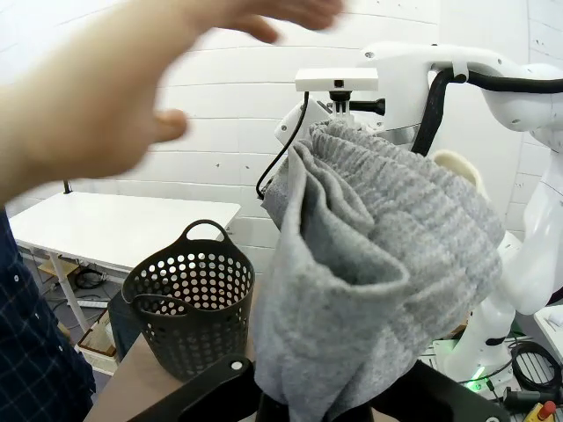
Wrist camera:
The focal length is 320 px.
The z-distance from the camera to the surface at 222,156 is 165 centimetres.
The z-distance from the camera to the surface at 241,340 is 57 centimetres.
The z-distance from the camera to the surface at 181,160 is 168 centimetres.
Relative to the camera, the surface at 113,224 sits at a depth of 116 centimetres.
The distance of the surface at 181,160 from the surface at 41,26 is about 149 centimetres.
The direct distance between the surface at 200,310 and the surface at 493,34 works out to 185 centimetres.
